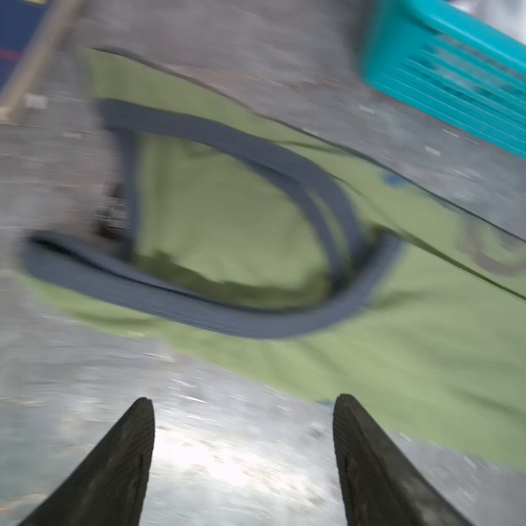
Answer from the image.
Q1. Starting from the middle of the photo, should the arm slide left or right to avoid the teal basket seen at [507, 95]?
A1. Left.

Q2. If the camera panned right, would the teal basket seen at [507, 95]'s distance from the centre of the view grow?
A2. No.

